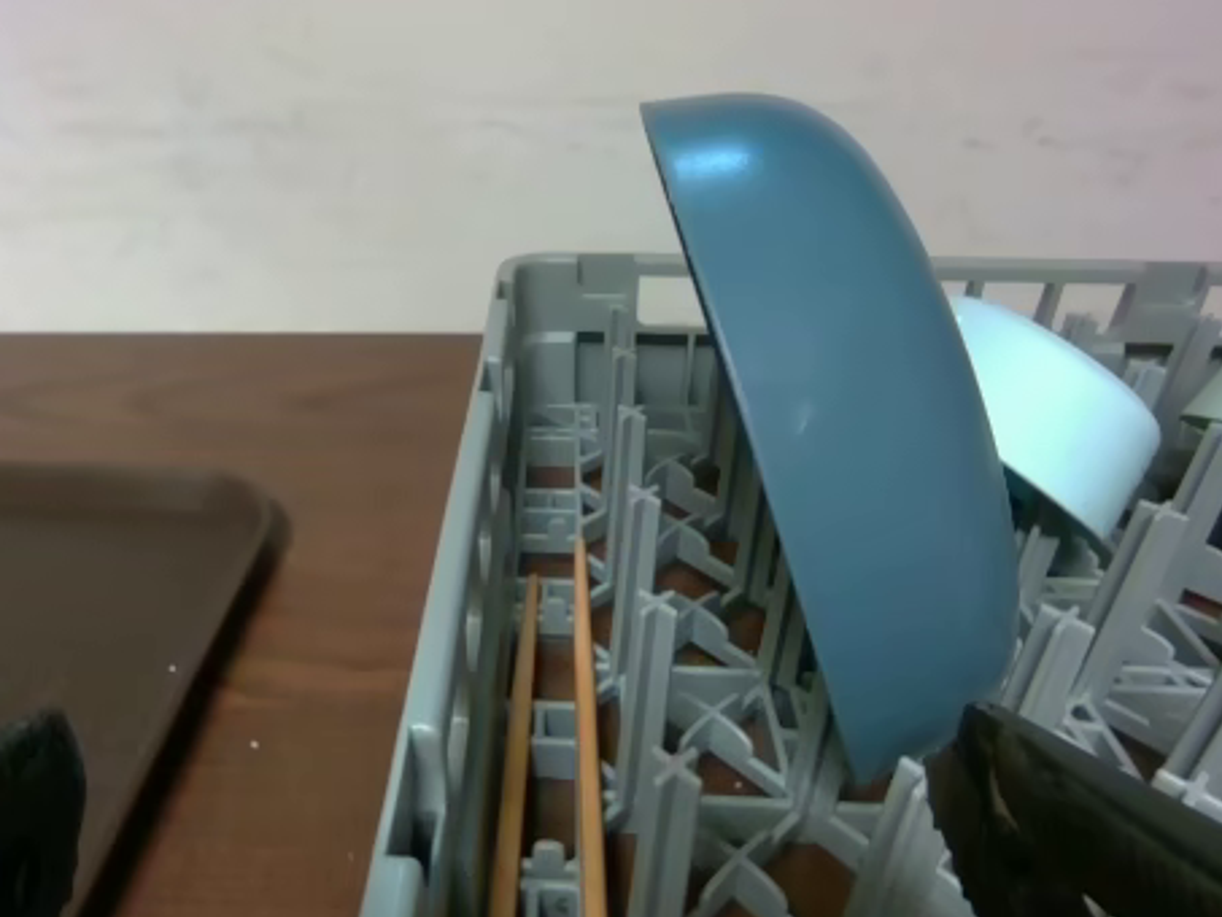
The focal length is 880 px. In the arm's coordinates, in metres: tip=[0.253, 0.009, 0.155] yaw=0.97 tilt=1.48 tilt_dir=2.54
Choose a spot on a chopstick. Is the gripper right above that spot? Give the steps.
Chopstick: at (508, 853)
Spot straight below the gripper: below the image
Offset right in the image ≈ -0.003 m
Offset up in the image ≈ 0.096 m
Image right, in the arm's axes = (cos(yaw), sin(yaw)) = (cos(0.97), sin(0.97)) = (0.565, 0.825)
Image up, in the arm's axes = (-sin(yaw), cos(yaw)) = (-0.825, 0.565)
Move = offset right × image right + offset up × image up = -0.003 × (0.565, 0.825) + 0.096 × (-0.825, 0.565) = (-0.081, 0.052) m
Goal = tip + move = (0.253, 0.009) + (-0.081, 0.052) = (0.172, 0.061) m
Length of the move = √((-0.081)² + 0.052²) = 0.096 m
Lined up (within 0.02 m)? 0.096 ≥ 0.02, so no
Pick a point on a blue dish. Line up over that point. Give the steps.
Blue dish: at (824, 303)
Spot straight below the gripper: below the image
Offset right in the image ≈ 0.065 m
Offset up in the image ≈ 0.103 m
Image right, in the arm's axes = (cos(yaw), sin(yaw)) = (cos(0.97), sin(0.97)) = (0.565, 0.825)
Image up, in the arm's axes = (-sin(yaw), cos(yaw)) = (-0.825, 0.565)
Move = offset right × image right + offset up × image up = 0.065 × (0.565, 0.825) + 0.103 × (-0.825, 0.565) = (-0.048, 0.112) m
Goal = tip + move = (0.253, 0.009) + (-0.048, 0.112) = (0.205, 0.121) m
Length of the move = √((-0.048)² + 0.112²) = 0.122 m
Lined up before the move (within 0.02 m)? 0.122 ≥ 0.02, so no
